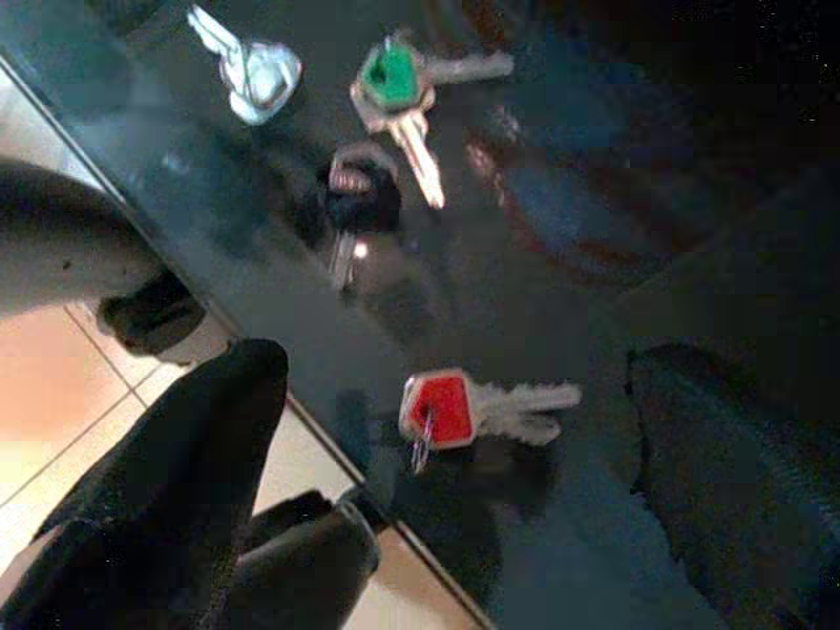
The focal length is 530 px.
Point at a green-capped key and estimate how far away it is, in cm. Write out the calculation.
Location: (389, 72)
Endpoints: (381, 45), (396, 109)
Size in pixels = √((396 − 381)² + (109 − 45)²) = 66 px
Actual size ≈ 2.2 cm
Distance = focal length × actual size / size in pixels = 530 × 2.2 / 66 = 17.7 cm
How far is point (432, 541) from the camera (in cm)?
15.7
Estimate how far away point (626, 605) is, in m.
0.150
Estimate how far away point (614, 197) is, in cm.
17.2
